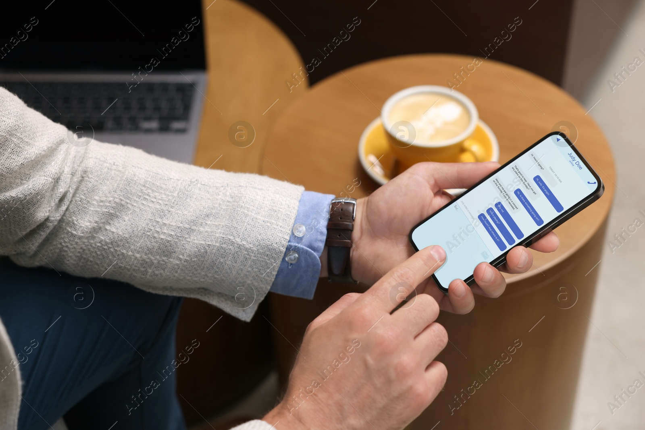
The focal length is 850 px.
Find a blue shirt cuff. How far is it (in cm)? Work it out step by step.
Position in the image: (304, 248)
Edge pixels: (292, 295), (319, 193)
Apparent size = sqrt((319 - 292)^2 + (295 - 193)^2) = 106 px
Actual size ≈ 8.6 cm
Distance from the camera = focal length * actual size / apparent size = 850 * 8.6 / 106 = 69.0 cm
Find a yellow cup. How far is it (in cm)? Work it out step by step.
Position in the image: (413, 138)
Edge pixels: (385, 130), (476, 126)
Apparent size = sqrt((476 - 385)^2 + (130 - 126)^2) = 91 px
Actual size ≈ 8.0 cm
Distance from the camera = focal length * actual size / apparent size = 850 * 8.0 / 91 = 74.7 cm
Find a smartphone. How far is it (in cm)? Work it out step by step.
Position in the image: (510, 209)
Edge pixels: (415, 249), (585, 160)
Apparent size = sqrt((585 - 415)^2 + (249 - 160)^2) = 192 px
Actual size ≈ 14.8 cm
Distance from the camera = focal length * actual size / apparent size = 850 * 14.8 / 192 = 65.5 cm
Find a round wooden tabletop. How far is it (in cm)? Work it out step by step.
Position in the image: (496, 100)
Edge pixels: (282, 116), (608, 144)
Apparent size = sqrt((608 - 282)^2 + (144 - 116)^2) = 327 px
Actual size ≈ 31.6 cm
Distance from the camera = focal length * actual size / apparent size = 850 * 31.6 / 327 = 82.1 cm
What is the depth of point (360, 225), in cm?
70.9
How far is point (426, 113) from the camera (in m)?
0.778
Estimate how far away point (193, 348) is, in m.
0.884
